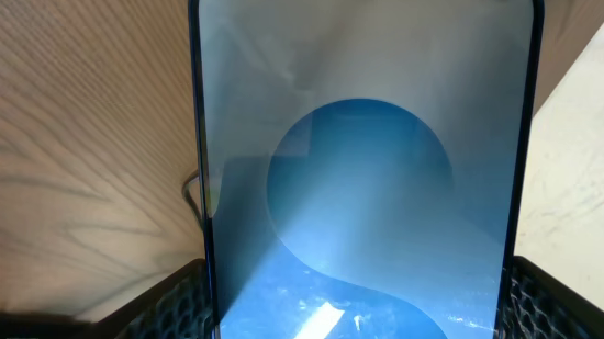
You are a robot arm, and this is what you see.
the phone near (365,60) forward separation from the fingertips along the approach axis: 0.005 m
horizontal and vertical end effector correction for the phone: Right: 0.004 m; up: 0.057 m
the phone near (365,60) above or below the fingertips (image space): Above
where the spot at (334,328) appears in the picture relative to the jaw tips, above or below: Below
